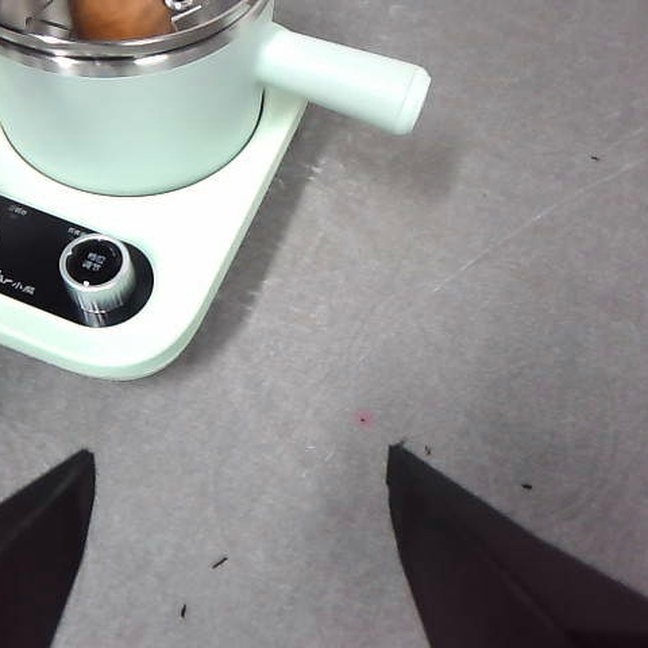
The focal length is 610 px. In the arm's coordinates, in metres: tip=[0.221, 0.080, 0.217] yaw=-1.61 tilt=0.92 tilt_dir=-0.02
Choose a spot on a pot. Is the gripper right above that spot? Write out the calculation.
Pot: at (143, 115)
Where the gripper would land: (247, 599)
Error right in the picture ~ -0.048 m
Error up in the picture ~ 0.186 m
Picture right, in the arm's axes = (cos(yaw), sin(yaw)) = (cos(-1.61), sin(-1.61)) = (-0.039, -0.999)
Picture up, in the arm's axes = (-sin(yaw), cos(yaw)) = (0.999, -0.039)
Move = error right * picture right + error up * picture up = -0.048 * (-0.039, -0.999) + 0.186 * (0.999, -0.039) = (0.188, 0.041) m
Goal = tip + move = (0.221, 0.080) + (0.188, 0.041) = (0.409, 0.121) m
Distance to move = sqrt(0.188**2 + 0.041**2) = 0.192 m
Lined up (within 0.02 m)? 0.192 >= 0.02, so no
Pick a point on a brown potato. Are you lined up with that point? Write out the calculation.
Brown potato: at (108, 23)
Where the gripper would land: (247, 599)
Error right in the picture ~ -0.068 m
Error up in the picture ~ 0.240 m
Picture right, in the arm's axes = (cos(yaw), sin(yaw)) = (cos(-1.61), sin(-1.61)) = (-0.039, -0.999)
Picture up, in the arm's axes = (-sin(yaw), cos(yaw)) = (0.999, -0.039)
Move = error right * picture right + error up * picture up = -0.068 * (-0.039, -0.999) + 0.240 * (0.999, -0.039) = (0.242, 0.059) m
Goal = tip + move = (0.221, 0.080) + (0.242, 0.059) = (0.463, 0.139) m
Distance to move = sqrt(0.242**2 + 0.059**2) = 0.249 m
Lined up (within 0.02 m)? 0.249 >= 0.02, so no
